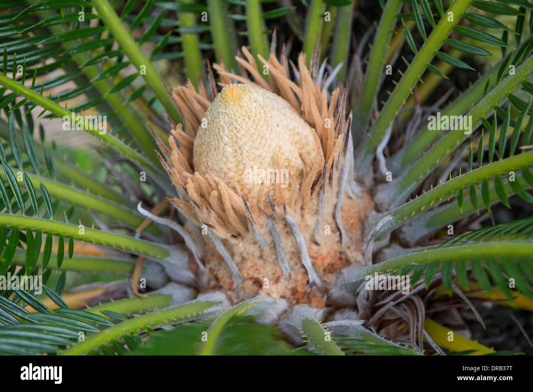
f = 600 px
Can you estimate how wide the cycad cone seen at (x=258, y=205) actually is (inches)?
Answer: 7 inches
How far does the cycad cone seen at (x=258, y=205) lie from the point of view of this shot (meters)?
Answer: 0.55 meters
